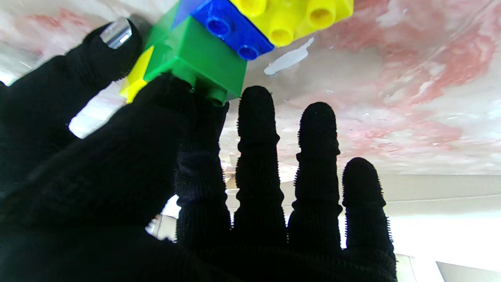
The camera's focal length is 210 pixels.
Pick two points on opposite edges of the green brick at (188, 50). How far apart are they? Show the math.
Real size ~ 5.2 cm
Opposite edges: (149, 38), (246, 68)
Size in pixels = sqrt((246 - 149)**2 + (68 - 38)**2) = 102 px
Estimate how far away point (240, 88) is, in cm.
10.4
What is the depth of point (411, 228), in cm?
33.5
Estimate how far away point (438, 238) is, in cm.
31.0
